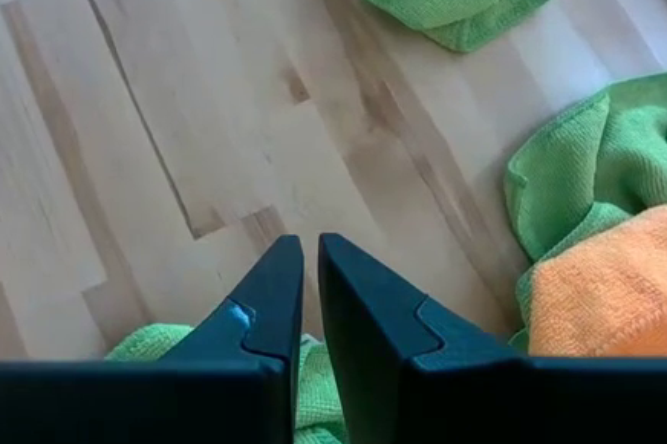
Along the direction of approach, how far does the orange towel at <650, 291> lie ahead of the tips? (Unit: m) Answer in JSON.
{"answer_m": 0.077}

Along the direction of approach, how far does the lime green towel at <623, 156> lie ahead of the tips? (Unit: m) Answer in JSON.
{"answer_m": 0.157}

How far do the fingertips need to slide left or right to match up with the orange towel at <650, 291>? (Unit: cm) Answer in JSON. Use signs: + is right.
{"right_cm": 14.5}

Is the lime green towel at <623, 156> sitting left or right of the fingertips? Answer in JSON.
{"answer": "right"}

